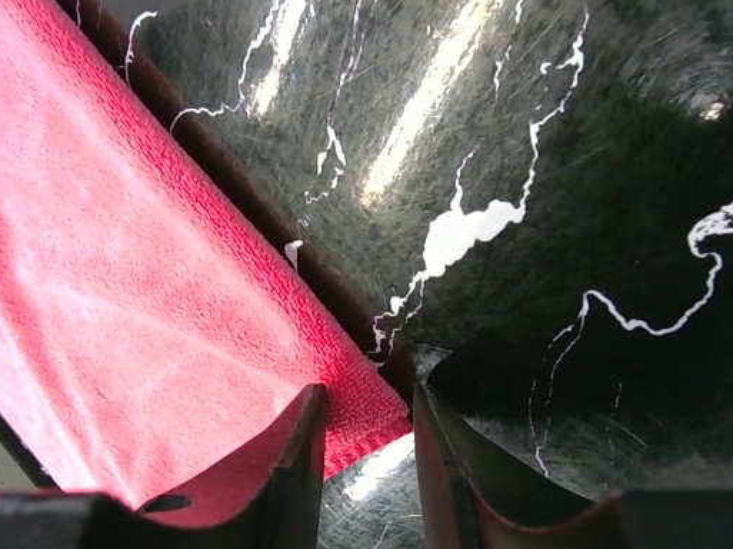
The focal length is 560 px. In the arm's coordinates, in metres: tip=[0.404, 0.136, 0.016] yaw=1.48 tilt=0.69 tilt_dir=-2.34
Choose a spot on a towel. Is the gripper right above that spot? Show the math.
Towel: at (110, 302)
Where the gripper would land: (383, 384)
Offset right in the image ≈ -0.123 m
Offset up in the image ≈ -0.004 m
Image right, in the arm's axes = (cos(yaw), sin(yaw)) = (cos(1.48), sin(1.48)) = (0.091, 0.996)
Image up, in the arm's axes = (-sin(yaw), cos(yaw)) = (-0.996, 0.091)
Move = offset right · image right + offset up · image up = -0.123 · (0.091, 0.996) + (-0.004) · (-0.996, 0.091) = (-0.007, -0.123) m
Goal = tip + move = (0.404, 0.136) + (-0.007, -0.123) = (0.397, 0.013) m
Distance to move = √((-0.007)² + (-0.123)²) = 0.123 m
Lined up (within 0.02 m)? 0.123 ≥ 0.02, so no
